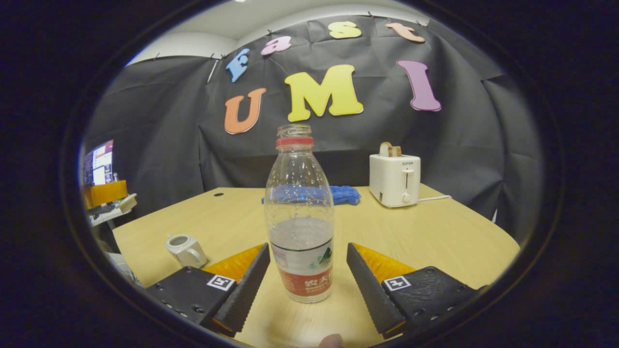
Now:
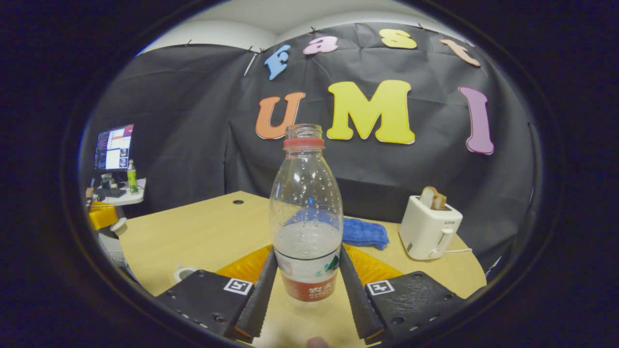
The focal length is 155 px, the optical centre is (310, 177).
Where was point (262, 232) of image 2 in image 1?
[244, 208]
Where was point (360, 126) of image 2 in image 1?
[315, 106]
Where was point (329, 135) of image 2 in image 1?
[290, 119]
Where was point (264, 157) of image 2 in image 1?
[235, 150]
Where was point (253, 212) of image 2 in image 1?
[234, 202]
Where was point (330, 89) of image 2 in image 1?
[286, 81]
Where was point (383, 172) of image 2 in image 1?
[341, 140]
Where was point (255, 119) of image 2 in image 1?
[222, 119]
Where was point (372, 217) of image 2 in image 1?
[343, 183]
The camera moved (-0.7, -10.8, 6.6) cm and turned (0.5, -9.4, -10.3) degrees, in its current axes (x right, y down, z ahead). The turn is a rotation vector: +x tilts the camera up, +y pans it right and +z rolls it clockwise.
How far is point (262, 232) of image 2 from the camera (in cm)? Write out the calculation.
In image 1: (244, 208)
Lens distortion: too large to triangulate
Depth ≈ 44.8 cm
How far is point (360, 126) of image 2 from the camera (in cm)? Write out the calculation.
In image 1: (315, 106)
Lens distortion: too large to triangulate
Depth ≈ 53.1 cm
